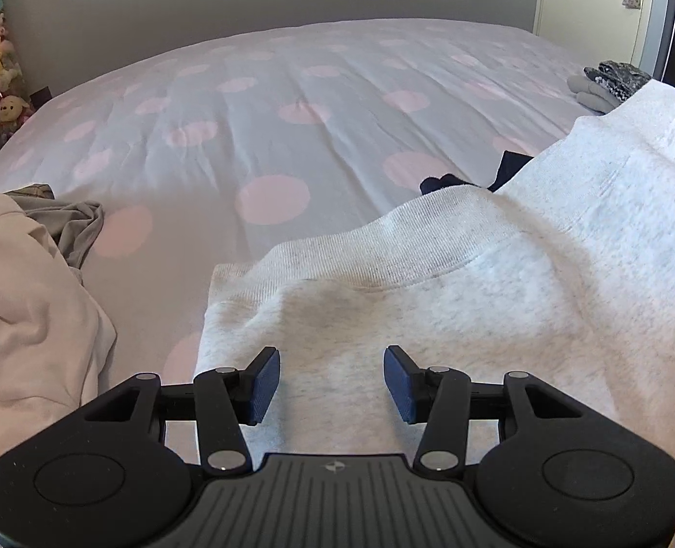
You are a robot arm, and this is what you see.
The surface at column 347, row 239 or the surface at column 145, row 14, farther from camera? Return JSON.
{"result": "surface at column 145, row 14"}
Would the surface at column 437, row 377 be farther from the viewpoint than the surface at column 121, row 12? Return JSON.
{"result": false}
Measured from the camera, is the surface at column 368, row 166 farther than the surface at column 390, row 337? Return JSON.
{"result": true}
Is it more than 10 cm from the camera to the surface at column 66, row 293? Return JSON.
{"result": true}
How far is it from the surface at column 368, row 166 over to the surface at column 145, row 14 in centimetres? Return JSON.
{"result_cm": 170.6}
